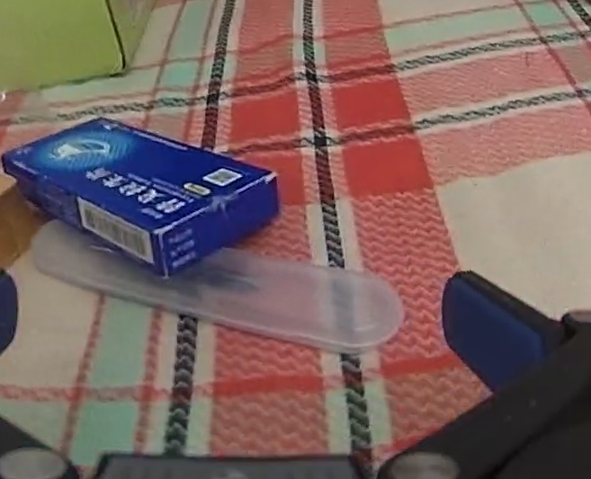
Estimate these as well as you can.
depth separation the spot at x=385, y=440 to the spot at x=540, y=157 (m) ... 0.08
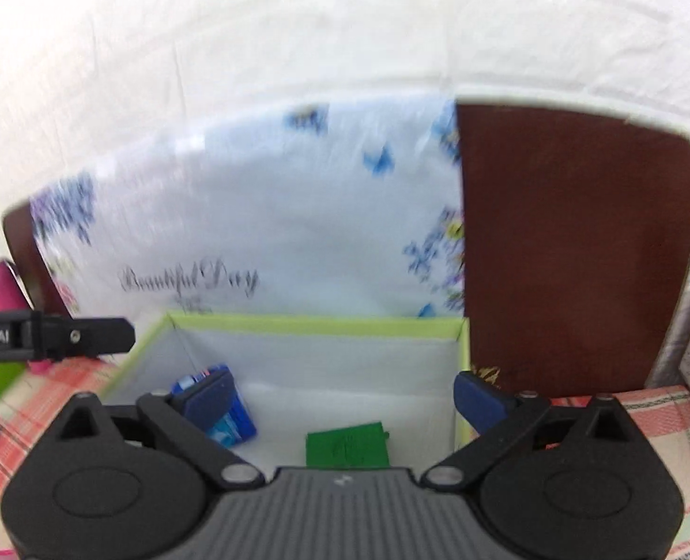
depth separation the spot at x=576, y=165 to the spot at x=68, y=303 (m) ... 0.18
